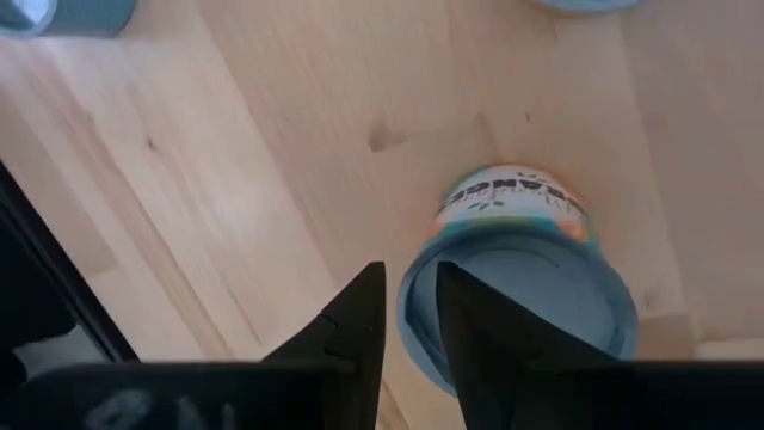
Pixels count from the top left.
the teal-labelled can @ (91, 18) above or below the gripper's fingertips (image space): above
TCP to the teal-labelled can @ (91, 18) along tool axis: 7.9 centimeters
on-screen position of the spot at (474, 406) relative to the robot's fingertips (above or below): below
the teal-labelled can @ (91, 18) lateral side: left
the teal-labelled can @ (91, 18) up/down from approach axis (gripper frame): up by 7.6 centimeters
